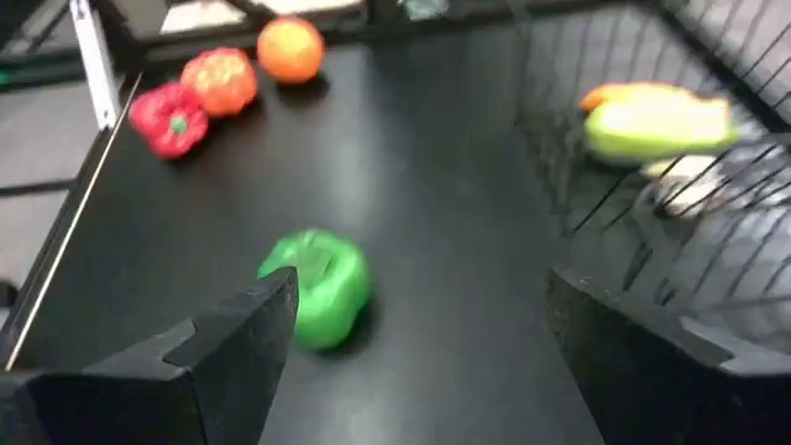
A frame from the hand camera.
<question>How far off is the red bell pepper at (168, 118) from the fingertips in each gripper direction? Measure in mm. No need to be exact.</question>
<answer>Left: 249 mm, then up: 12 mm, then forward: 336 mm.</answer>
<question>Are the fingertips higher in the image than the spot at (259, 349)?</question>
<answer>Yes.</answer>
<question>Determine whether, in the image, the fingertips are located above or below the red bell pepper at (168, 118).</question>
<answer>Below.</answer>
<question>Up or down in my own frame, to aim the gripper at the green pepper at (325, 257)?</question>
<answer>Down.</answer>
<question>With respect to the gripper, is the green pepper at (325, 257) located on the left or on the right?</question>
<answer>Left.</answer>
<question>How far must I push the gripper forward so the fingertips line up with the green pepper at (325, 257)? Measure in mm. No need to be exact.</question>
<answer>148 mm.</answer>
